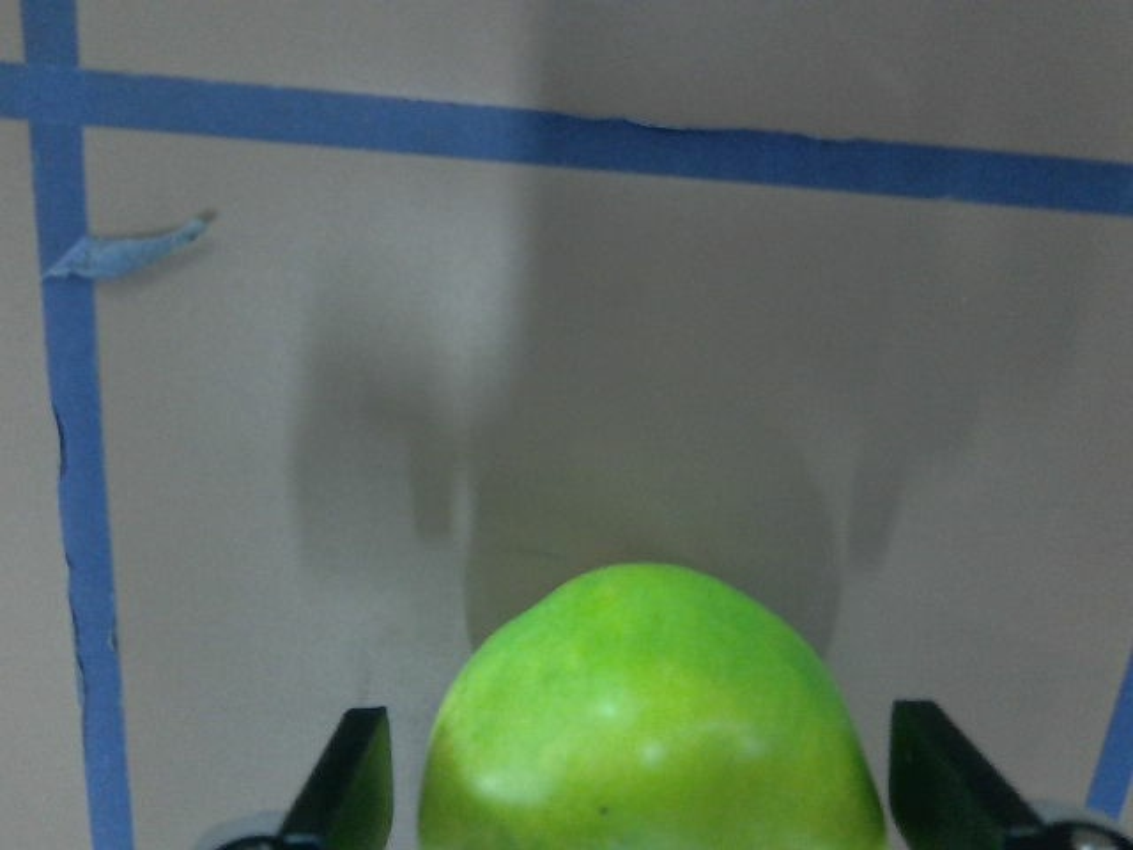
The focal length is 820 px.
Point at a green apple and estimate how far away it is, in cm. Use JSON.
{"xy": [652, 709], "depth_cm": 14.4}
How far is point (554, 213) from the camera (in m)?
0.16
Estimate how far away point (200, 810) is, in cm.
19.3
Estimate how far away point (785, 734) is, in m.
0.15
